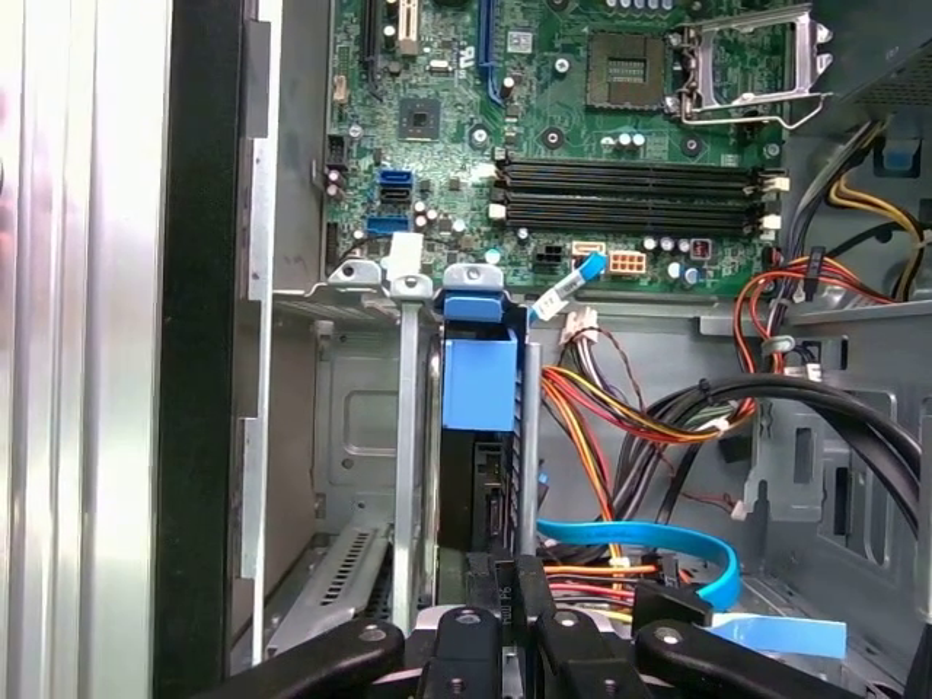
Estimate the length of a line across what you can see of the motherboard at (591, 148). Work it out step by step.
True size ≈ 24.4 cm
Endpoints: (328, 148), (781, 148)
Apparent size = 781 − 328 = 453 px
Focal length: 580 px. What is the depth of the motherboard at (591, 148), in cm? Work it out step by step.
Depth = focal length × true size / apparent size = 580 × 24.4 / 453 = 31.2 cm
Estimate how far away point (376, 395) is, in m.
0.324
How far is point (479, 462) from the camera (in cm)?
17.3
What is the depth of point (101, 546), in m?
0.327
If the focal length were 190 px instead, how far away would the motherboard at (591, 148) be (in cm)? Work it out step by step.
Depth = focal length × true size / apparent size = 190 × 24.4 / 453 = 10.2 cm
